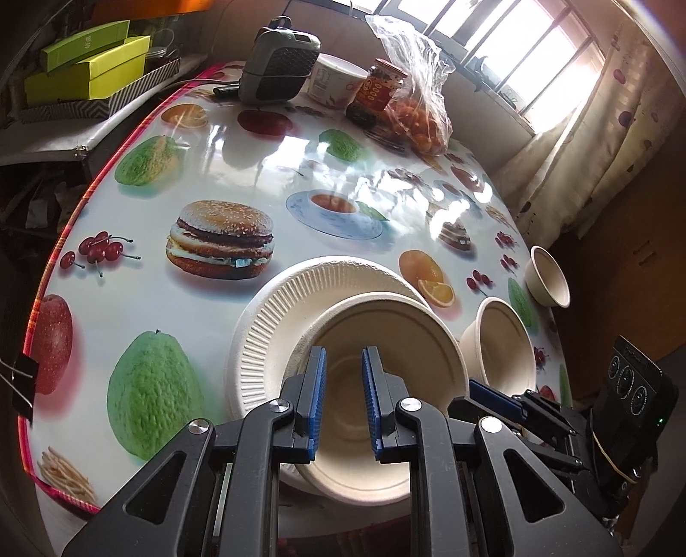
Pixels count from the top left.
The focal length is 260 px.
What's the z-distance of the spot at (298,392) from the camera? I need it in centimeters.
Somewhere near 9.2 cm.
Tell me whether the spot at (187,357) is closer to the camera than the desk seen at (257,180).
yes
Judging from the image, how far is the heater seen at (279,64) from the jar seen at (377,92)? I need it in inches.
Around 7.1 in, point to point.
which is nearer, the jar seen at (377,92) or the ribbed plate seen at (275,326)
Going with the ribbed plate.
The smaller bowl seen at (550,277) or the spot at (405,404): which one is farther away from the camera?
That's the smaller bowl seen at (550,277).
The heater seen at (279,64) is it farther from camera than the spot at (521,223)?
no
